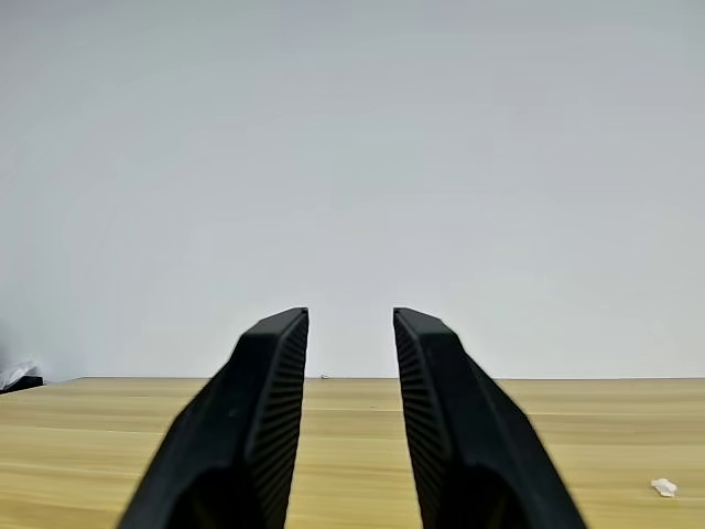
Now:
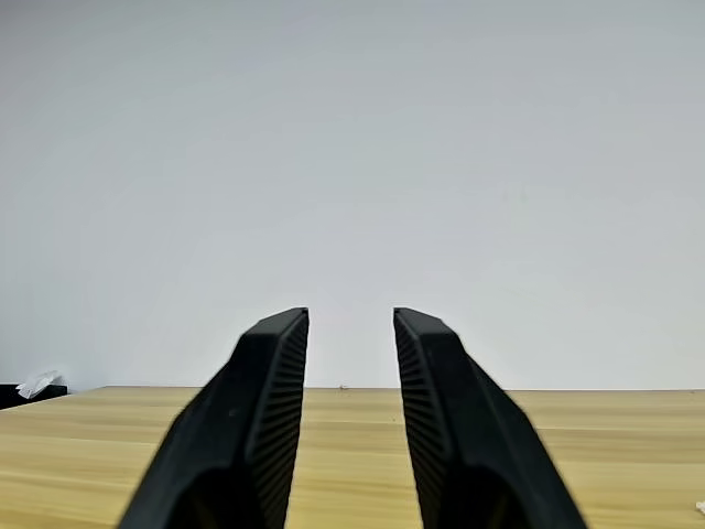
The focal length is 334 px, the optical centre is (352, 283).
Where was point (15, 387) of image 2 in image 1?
out of view
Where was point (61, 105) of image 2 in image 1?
[39, 97]
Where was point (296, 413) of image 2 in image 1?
on the gripper
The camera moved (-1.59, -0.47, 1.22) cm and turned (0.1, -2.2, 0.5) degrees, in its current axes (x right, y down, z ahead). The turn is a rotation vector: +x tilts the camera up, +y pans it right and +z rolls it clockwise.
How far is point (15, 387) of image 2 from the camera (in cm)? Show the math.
Same point in image 1: out of view, so can't triangulate
Depth ≈ 84.3 cm
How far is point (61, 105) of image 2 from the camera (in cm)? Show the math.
Same point in image 1: (39, 97)
Lens distortion: small
Corrected for the turn = (39, 97) rotated by (-0.1, 2.2, -0.5) degrees = (61, 107)
Parallax in y = 107 - 105 = 2 px, too small to triangulate
Depth ≈ 80.0 cm
